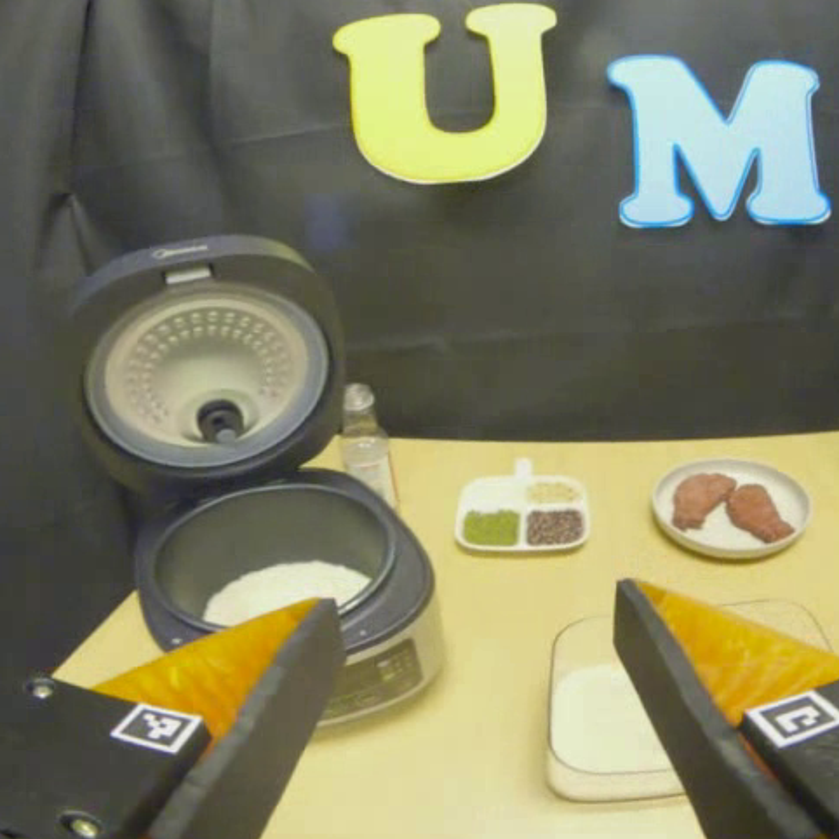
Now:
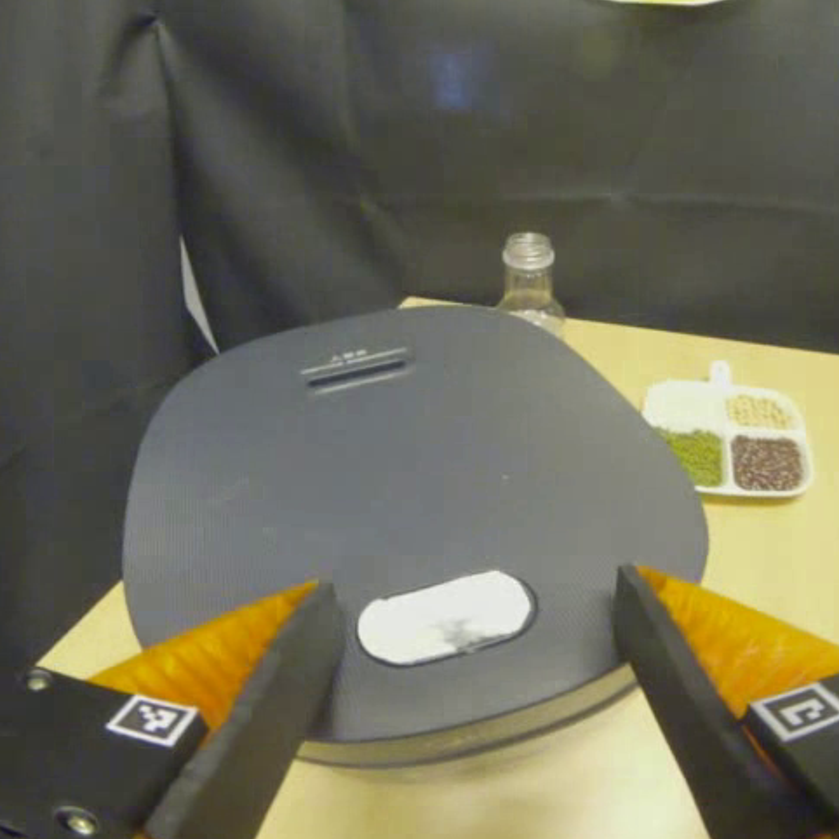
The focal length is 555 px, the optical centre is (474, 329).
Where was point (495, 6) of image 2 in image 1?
[334, 191]
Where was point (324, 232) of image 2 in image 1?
hidden
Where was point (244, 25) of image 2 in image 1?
[142, 205]
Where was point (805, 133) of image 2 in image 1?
[578, 272]
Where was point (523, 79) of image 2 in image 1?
[356, 253]
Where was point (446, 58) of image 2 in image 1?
[298, 238]
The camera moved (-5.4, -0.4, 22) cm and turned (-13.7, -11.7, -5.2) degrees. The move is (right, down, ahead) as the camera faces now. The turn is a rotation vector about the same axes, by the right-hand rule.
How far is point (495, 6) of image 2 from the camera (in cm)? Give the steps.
Match in image 1: (334, 191)
Lens distortion: too large to triangulate
Estimated depth ≈ 59.8 cm
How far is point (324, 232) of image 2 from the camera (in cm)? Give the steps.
Match in image 1: hidden, so can't triangulate
Estimated depth ≈ 81.9 cm
